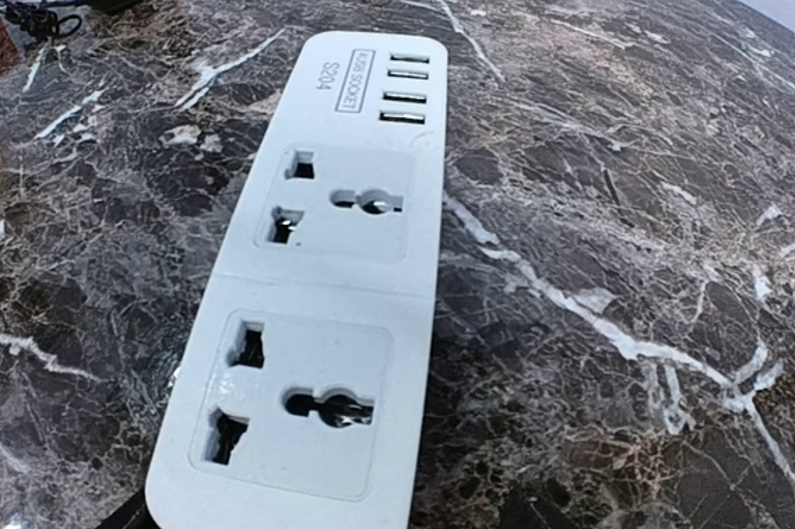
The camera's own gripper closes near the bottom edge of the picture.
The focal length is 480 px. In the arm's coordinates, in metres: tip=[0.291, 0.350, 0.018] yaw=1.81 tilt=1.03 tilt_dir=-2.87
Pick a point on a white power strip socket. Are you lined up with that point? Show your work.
White power strip socket: at (282, 468)
Going straight down, the gripper lands at: (340, 514)
Gap right in the image ≈ -0.009 m
Gap up in the image ≈ 0.007 m
Image right, in the arm's axes = (cos(yaw), sin(yaw)) = (cos(1.81), sin(1.81)) = (-0.237, 0.972)
Image up, in the arm's axes = (-sin(yaw), cos(yaw)) = (-0.972, -0.237)
Move = gap right × image right + gap up × image up = -0.009 × (-0.237, 0.972) + 0.007 × (-0.972, -0.237) = (-0.005, -0.010) m
Goal = tip + move = (0.291, 0.350) + (-0.005, -0.010) = (0.286, 0.340) m
Length of the move = √((-0.005)² + (-0.010)²) = 0.011 m
Lined up (within 0.02 m)? 0.011 < 0.02, so yes
